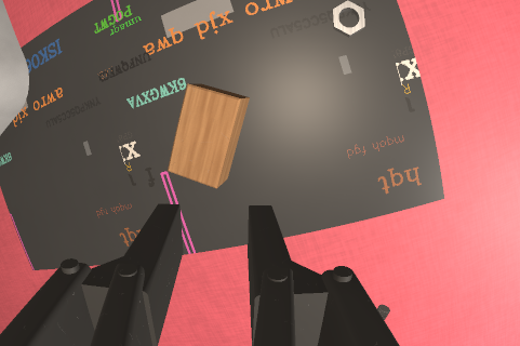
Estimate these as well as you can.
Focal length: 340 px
wrist-cam vertical offset from the gripper axis to the block ... 1.4 centimeters up.
jaw alignment to the nut ... 8.0 centimeters right / 9.2 centimeters up.
sideways alignment to the block ... 1.0 centimeters left.
the block offset from the jaw tips along pointing direction ... 9.6 centimeters.
